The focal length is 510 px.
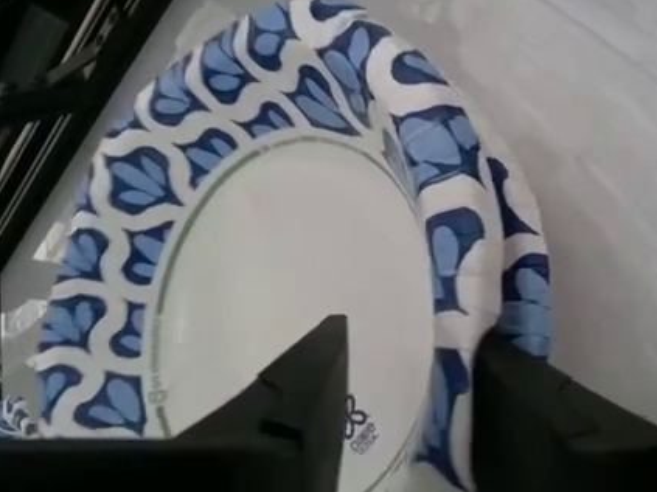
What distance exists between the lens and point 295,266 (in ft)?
0.644

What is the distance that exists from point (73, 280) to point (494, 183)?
172mm

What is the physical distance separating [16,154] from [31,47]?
0.922ft

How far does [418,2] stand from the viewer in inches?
8.06

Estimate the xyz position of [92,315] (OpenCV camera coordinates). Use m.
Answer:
(-0.097, 0.029, 0.209)

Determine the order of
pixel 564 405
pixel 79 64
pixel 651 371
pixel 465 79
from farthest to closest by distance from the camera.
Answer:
pixel 79 64
pixel 465 79
pixel 651 371
pixel 564 405

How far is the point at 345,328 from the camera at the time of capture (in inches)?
3.89

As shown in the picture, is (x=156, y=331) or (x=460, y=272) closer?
(x=460, y=272)

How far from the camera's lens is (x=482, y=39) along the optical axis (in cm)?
18.0

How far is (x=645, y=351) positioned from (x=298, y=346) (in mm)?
93

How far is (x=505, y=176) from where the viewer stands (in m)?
0.111

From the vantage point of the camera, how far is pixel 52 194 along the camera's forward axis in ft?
1.428

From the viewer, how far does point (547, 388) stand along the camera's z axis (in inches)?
2.70

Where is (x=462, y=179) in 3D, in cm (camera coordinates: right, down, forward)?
(2.7, -1.3, 10.0)

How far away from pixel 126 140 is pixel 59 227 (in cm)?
25.2

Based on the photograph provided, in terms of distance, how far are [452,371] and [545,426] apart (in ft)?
0.095

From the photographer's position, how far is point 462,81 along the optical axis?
183mm

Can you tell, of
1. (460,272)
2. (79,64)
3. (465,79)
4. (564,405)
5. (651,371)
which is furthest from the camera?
(79,64)

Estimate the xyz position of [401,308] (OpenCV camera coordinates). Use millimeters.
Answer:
(24, 20, 160)

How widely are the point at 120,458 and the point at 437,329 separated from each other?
0.233ft

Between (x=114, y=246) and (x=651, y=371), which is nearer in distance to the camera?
(x=651, y=371)

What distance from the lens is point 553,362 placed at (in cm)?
13.7

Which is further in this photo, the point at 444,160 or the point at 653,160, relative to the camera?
the point at 653,160
